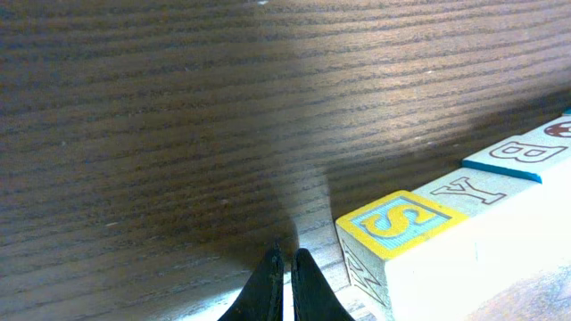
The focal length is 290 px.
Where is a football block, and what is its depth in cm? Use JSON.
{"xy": [439, 250], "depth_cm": 8.1}
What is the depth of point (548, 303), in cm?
15.8
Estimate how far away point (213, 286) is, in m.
0.092
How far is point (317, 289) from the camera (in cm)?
6.5
